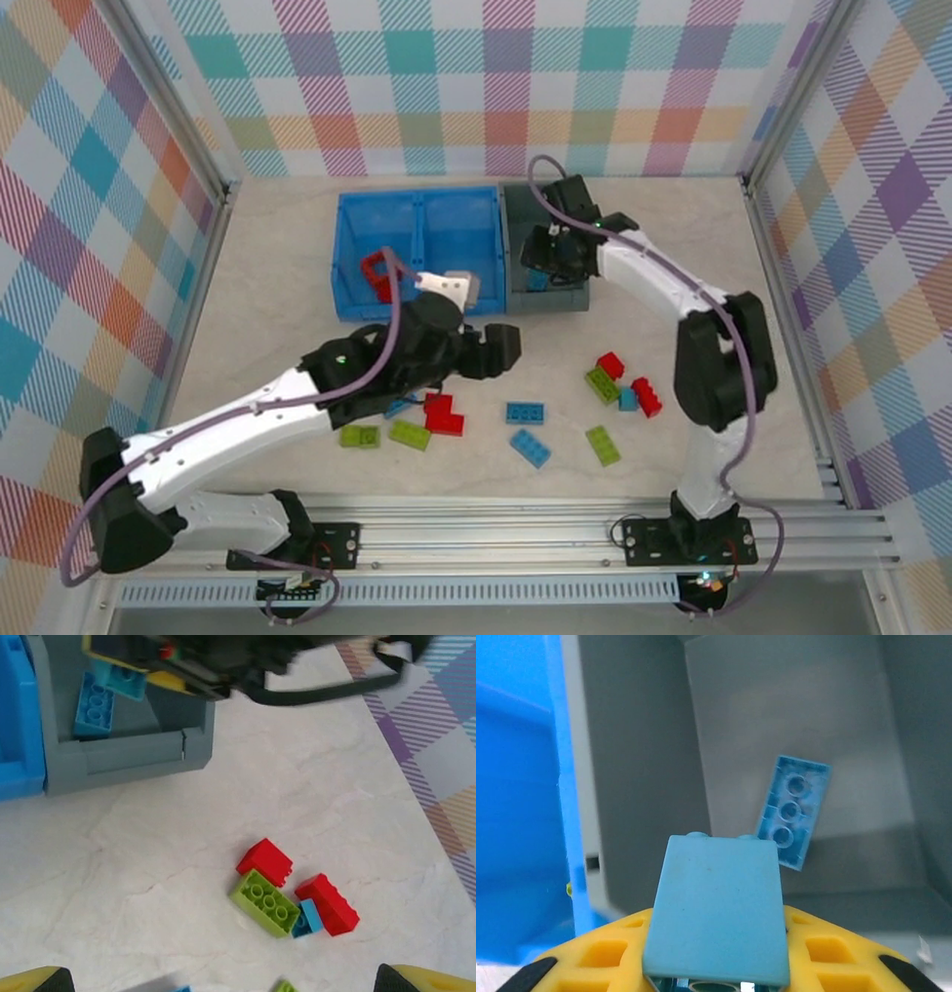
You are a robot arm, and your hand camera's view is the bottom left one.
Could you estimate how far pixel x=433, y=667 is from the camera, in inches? around 25.4 in
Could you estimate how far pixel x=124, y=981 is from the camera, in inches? around 11.9 in
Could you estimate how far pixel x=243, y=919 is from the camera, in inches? around 14.9 in
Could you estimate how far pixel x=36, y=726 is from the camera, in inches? around 10.5 in
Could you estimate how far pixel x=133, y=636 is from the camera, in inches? around 8.3 in
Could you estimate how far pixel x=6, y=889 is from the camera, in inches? around 11.5 in
